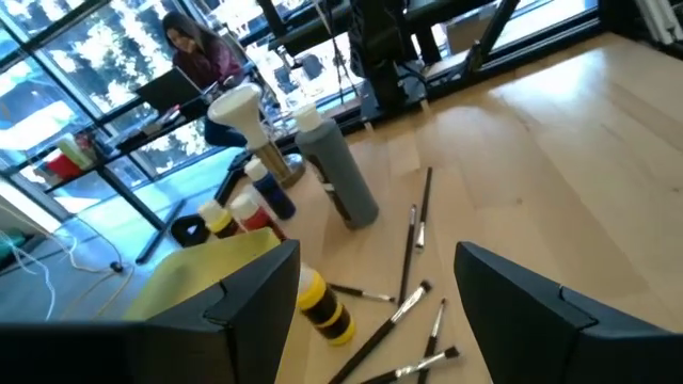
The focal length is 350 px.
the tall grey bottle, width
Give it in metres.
My estimate is 0.044 m.
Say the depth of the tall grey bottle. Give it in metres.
It's 0.367 m away.
